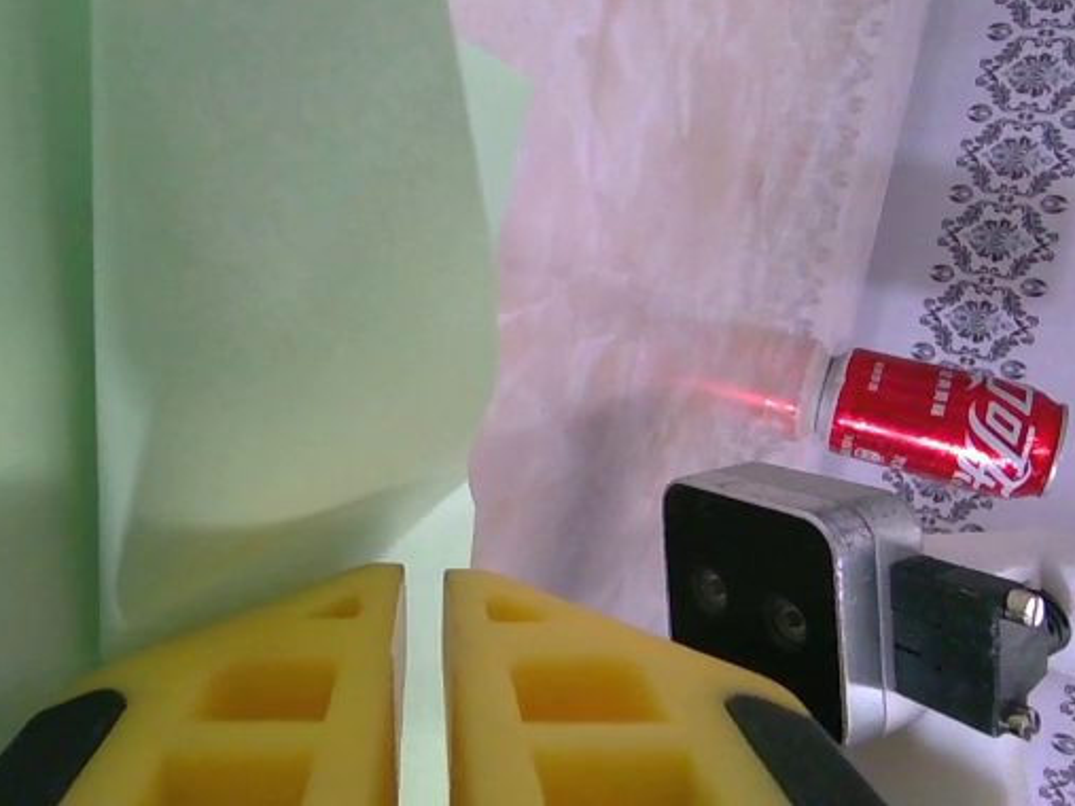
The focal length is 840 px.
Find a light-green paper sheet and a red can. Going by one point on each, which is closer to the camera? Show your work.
Light-green paper sheet: at (227, 117), depth ≈ 6.6 cm
Red can: at (972, 429), depth ≈ 45.1 cm
Compare the depths: 6.6 < 45.1
Answer: light-green paper sheet
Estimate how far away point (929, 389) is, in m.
0.47
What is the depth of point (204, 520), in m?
0.08
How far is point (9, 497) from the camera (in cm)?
6.6
